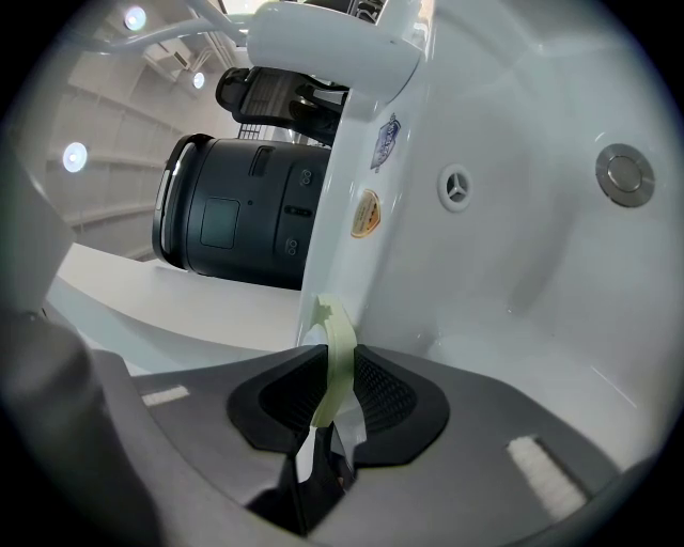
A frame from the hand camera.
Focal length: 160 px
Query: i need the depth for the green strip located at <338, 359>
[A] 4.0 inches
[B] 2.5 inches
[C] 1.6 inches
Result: [A]
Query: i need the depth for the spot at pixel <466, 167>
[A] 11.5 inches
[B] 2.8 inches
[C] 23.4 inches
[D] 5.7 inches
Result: [B]
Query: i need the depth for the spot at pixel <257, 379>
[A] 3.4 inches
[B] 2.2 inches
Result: [B]
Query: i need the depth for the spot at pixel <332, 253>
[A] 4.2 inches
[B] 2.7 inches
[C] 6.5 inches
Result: [C]
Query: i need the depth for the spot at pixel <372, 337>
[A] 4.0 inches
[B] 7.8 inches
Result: [A]
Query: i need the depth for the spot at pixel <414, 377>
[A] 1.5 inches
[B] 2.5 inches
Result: [B]
